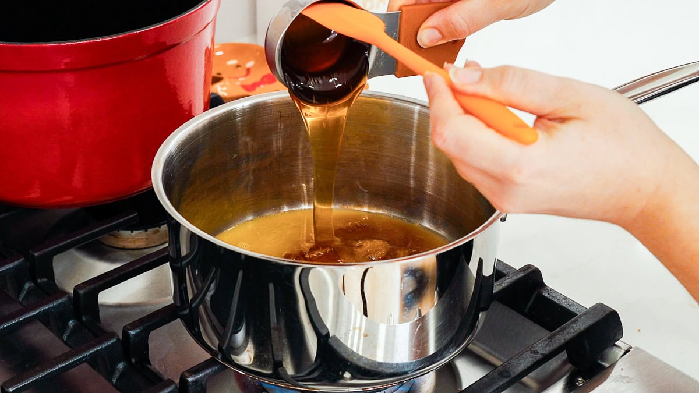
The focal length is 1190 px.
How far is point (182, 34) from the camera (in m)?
0.682
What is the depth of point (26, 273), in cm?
69.6
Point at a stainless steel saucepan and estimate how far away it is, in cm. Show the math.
Location: (324, 296)
Edges: (153, 179), (486, 308)
Span in pixels = sqrt((486 - 153)^2 + (308 - 179)^2) = 357 px
Actual span: about 18.0 cm
Distance from the camera = focal length * actual span / span in pixels = 1190 * 18.0 / 357 = 60.0 cm
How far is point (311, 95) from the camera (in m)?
0.699
